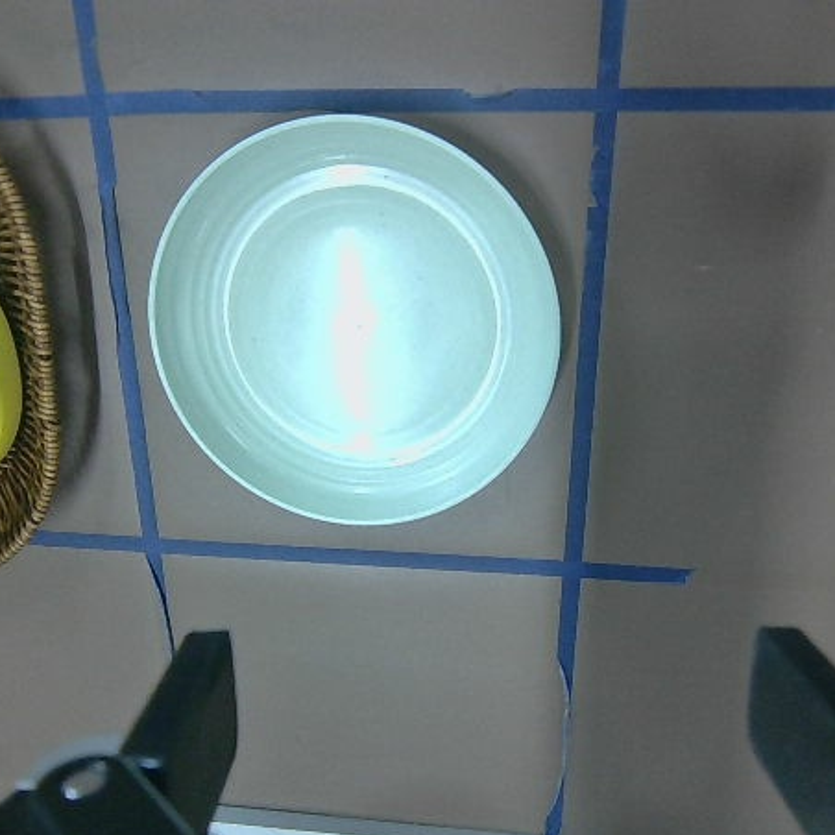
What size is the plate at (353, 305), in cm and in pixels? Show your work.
True size ≈ 19.6 cm
Opposite edges: (150, 319), (558, 319)
Apparent size = 558 - 150 = 408 px
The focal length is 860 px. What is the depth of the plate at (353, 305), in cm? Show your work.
Distance from the camera = focal length × true size / apparent size = 860 × 19.6 / 408 = 41.3 cm
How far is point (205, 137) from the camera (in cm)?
40.8
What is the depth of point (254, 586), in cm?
49.4
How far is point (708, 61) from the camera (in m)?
0.370
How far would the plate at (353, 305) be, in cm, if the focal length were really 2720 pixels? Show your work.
Distance from the camera = focal length × true size / apparent size = 2720 × 19.6 / 408 = 130.7 cm
